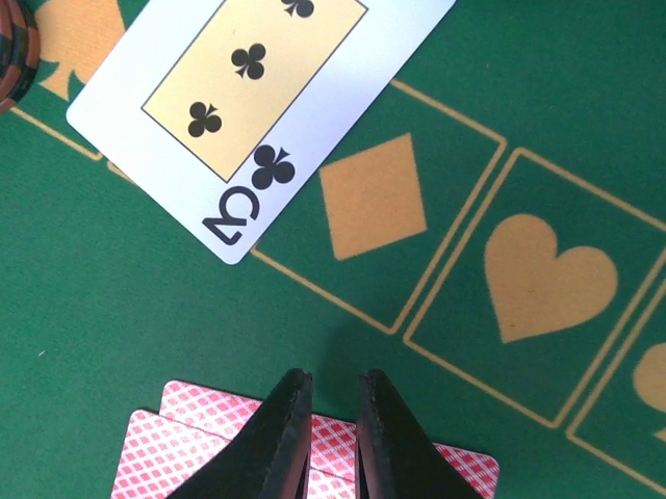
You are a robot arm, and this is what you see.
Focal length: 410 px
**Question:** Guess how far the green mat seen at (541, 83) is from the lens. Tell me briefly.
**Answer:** Roughly 3.8 inches.

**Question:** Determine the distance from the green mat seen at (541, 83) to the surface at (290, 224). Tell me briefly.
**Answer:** Estimated: 2.7 inches.

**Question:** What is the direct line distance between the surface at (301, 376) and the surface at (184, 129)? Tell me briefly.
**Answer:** Around 2.7 inches.

